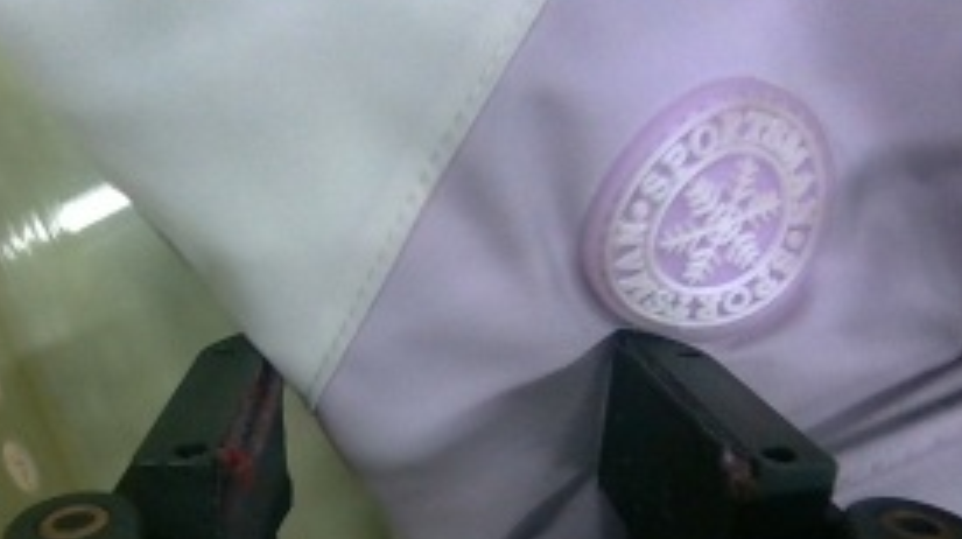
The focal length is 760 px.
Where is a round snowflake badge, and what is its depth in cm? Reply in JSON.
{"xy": [708, 201], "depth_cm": 7.9}
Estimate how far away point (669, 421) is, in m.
0.076
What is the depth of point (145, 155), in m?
0.077
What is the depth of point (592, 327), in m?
0.085
